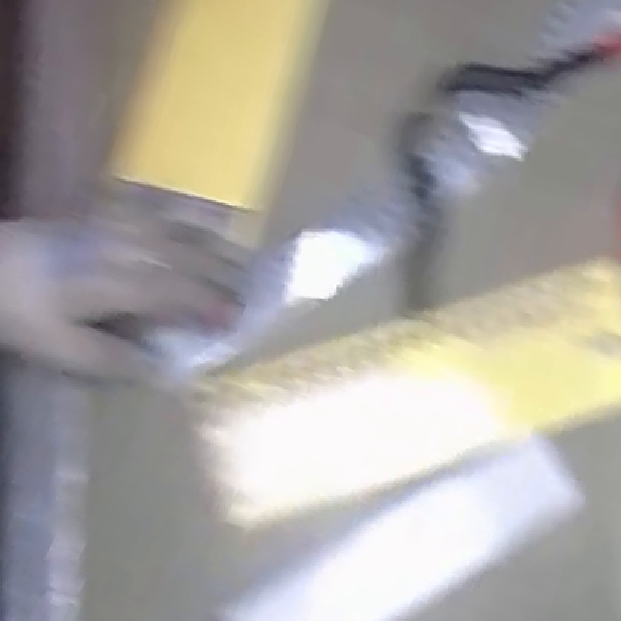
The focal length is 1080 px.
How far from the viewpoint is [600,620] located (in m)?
0.631

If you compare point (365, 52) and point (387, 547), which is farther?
point (365, 52)

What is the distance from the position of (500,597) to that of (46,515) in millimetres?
271

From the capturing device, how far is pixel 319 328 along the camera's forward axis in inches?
24.52

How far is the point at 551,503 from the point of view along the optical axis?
591 millimetres

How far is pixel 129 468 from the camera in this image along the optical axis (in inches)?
24.21

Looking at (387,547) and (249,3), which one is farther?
(249,3)

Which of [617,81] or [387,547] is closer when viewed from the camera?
[387,547]

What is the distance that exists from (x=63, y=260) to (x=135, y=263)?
37 millimetres

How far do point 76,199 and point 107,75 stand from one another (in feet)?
0.341

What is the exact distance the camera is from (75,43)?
690mm

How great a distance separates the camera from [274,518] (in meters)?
0.604

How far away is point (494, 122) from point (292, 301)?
168 mm

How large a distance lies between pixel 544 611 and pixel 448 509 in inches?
4.05

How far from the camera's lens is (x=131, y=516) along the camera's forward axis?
611 millimetres

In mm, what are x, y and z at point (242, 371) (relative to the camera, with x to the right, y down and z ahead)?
(-38, 34, 618)

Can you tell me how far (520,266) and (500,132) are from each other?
0.084 meters

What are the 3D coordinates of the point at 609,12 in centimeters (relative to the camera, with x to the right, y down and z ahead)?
(18.9, -18.8, 67.0)

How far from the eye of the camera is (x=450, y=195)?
650mm

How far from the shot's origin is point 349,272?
62.9 centimetres

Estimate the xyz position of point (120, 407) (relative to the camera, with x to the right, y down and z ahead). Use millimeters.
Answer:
(-106, 55, 617)
